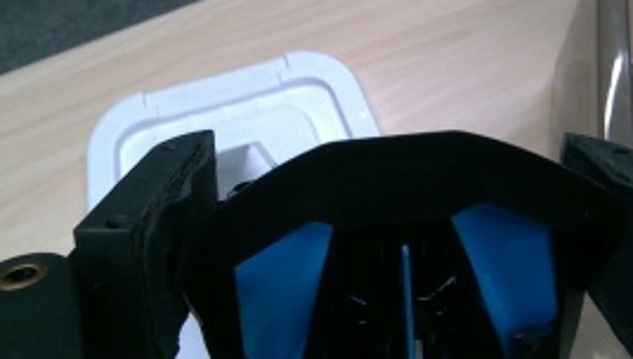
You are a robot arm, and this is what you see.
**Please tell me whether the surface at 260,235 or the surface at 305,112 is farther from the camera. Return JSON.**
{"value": "surface at 305,112"}

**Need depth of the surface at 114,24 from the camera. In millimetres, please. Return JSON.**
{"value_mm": 1213}

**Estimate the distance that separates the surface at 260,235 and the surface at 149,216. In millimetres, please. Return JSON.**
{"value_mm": 15}

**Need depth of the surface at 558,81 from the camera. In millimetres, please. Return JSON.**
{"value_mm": 300}

